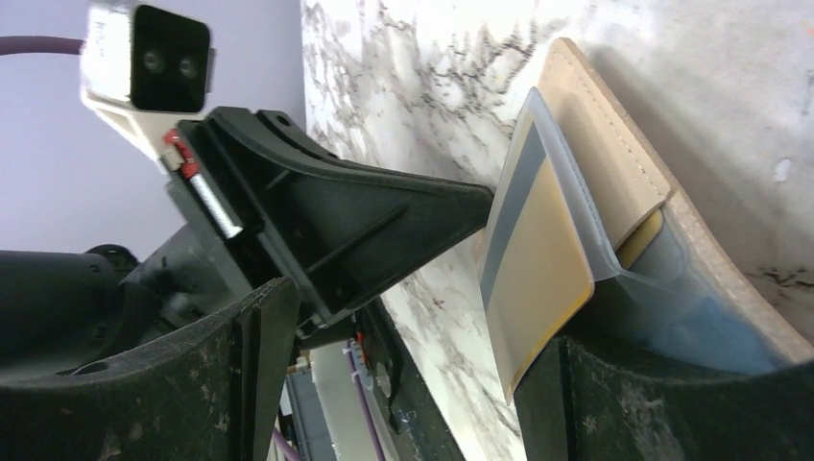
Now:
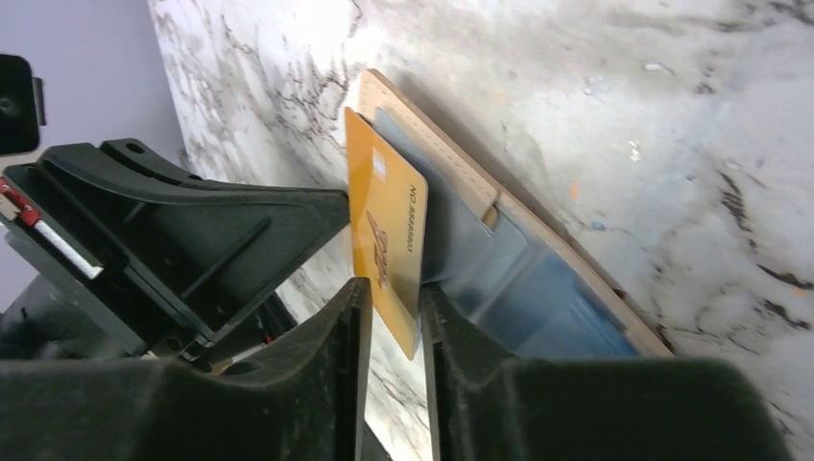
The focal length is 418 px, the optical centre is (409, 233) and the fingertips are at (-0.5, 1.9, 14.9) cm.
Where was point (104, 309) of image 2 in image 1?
[235, 270]
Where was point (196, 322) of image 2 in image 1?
[315, 300]
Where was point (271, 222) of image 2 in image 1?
[407, 209]
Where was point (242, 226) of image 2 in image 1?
[377, 209]
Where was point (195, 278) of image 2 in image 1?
[321, 255]
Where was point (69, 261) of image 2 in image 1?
[213, 217]
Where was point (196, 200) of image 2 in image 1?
[337, 175]
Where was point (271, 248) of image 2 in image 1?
[402, 237]
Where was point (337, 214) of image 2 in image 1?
[480, 211]
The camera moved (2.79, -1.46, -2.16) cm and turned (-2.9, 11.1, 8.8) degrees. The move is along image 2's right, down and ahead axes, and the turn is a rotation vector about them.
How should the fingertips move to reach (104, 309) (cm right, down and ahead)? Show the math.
Match in image 1: (235, 270)
Lens distortion: small, but the parallax is too slight for a reliable depth
Depth by eye ~ 16.4 cm
Right of the camera ~ -12.1 cm
Down from the camera ~ 3.1 cm
Offset = (right, down, depth) - fingertips = (-12.1, 3.1, 16.4) - (-0.5, 1.9, 14.9) = (-11.6, 1.2, 1.5) cm
Would closing now pinch that exact spot? no
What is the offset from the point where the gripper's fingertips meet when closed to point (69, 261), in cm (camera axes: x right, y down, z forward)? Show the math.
Match in image 1: (213, 217)
Lens distortion: small
Without the rotation = (213, 217) rotated by (2.9, -11.1, -8.8) degrees = (101, 233)
Parallax in x = 101 - 69 = 32 px
Pixels from centre = 101 - 409 = -308 px
Depth = (focal length * move right - pixels from centre * move ahead) / parallax = (418 * 2.79 - (-308) * (-2.16)) / 32 = (1166.22 - 665.28) / 32 = 500.94 / 32 = 15.7 cm
Right of the camera ~ -12.9 cm
Down from the camera ~ 1.1 cm
Offset = (right, down, depth) - fingertips = (-12.9, 1.1, 15.7) - (-0.5, 1.9, 14.9) = (-12.4, -0.8, 0.8) cm
Would closing now pinch that exact spot? no
